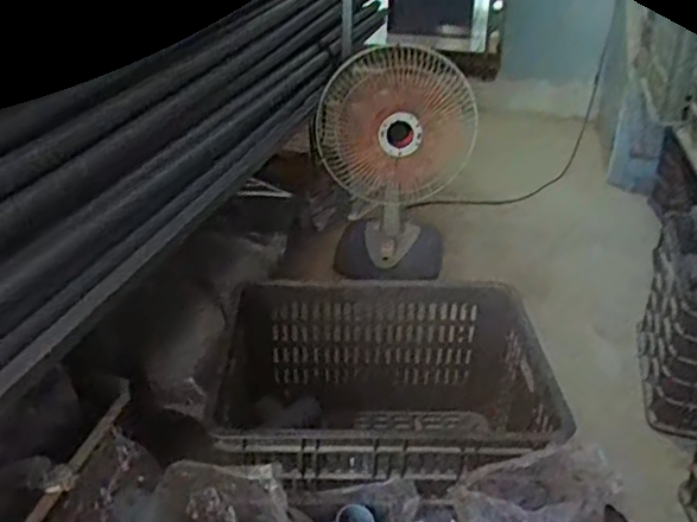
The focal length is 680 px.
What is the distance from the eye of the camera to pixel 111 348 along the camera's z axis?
3.186 ft

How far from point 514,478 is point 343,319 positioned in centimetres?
42.4

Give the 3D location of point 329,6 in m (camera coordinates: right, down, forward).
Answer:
(-0.049, -0.655, 1.757)

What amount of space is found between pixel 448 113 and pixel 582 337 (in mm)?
588

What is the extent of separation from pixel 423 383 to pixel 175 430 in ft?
1.47

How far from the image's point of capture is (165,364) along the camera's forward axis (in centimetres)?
101.0

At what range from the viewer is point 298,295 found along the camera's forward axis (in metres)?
1.12

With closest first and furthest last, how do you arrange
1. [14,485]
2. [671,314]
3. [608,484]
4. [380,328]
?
[14,485], [608,484], [380,328], [671,314]

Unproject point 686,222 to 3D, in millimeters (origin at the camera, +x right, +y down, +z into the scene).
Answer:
(671, -77, 1356)

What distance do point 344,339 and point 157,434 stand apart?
0.35 meters

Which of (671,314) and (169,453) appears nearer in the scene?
(169,453)

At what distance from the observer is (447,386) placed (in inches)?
47.81

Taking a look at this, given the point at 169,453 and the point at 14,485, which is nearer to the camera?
the point at 14,485

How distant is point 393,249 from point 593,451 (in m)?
0.94

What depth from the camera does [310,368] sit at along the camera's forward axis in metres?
1.18

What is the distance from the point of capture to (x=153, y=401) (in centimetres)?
97.8

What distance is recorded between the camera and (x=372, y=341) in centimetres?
117.0

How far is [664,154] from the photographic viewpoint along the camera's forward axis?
2.26m

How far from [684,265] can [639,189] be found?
36.18 inches

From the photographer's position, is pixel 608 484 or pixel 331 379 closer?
pixel 608 484

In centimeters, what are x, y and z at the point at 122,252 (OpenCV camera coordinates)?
(-28.6, -1.1, 86.7)

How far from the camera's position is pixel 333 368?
1185 mm

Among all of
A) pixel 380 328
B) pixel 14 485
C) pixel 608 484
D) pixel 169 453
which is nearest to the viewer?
pixel 14 485
